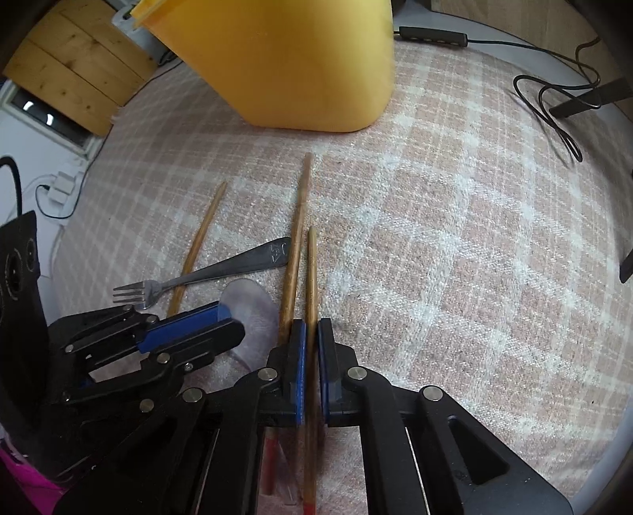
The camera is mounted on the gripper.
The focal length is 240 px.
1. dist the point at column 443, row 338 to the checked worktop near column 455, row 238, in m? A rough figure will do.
approximately 0.05 m
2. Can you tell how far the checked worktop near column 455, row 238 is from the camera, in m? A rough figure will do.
approximately 0.11 m
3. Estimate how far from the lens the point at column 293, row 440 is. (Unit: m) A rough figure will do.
approximately 0.11 m
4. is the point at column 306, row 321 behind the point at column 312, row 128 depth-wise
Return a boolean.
false
